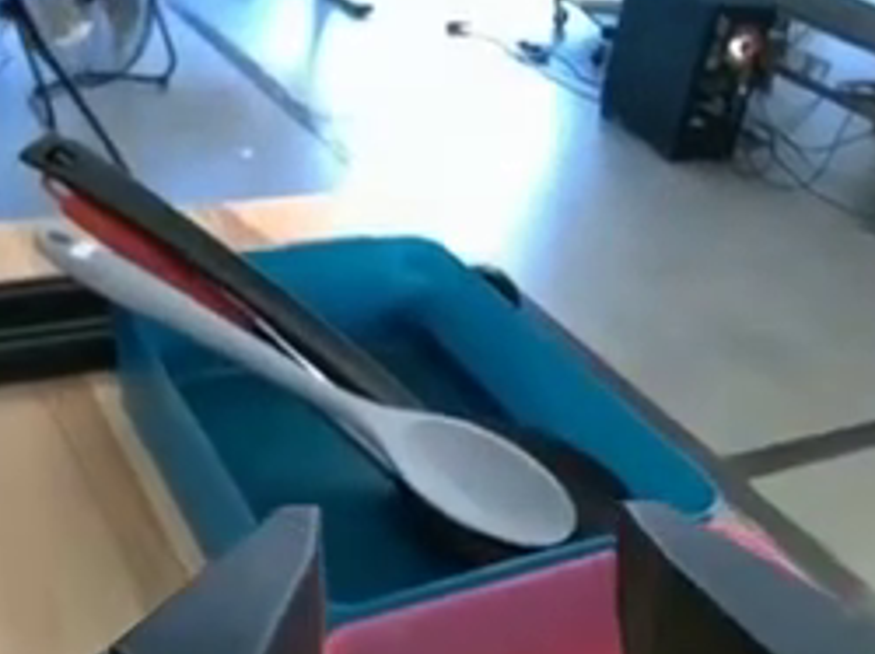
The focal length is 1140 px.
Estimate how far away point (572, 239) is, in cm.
294.1
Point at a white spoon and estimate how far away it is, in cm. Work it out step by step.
Position in the image: (470, 470)
Edges: (69, 275), (573, 527)
Apparent size = √((573 − 69)² + (527 − 275)²) = 563 px
Actual size ≈ 25.5 cm
Depth = focal length × actual size ÷ apparent size = 1140 × 25.5 ÷ 563 = 51.6 cm
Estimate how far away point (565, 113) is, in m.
3.81
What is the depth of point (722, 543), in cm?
9.5
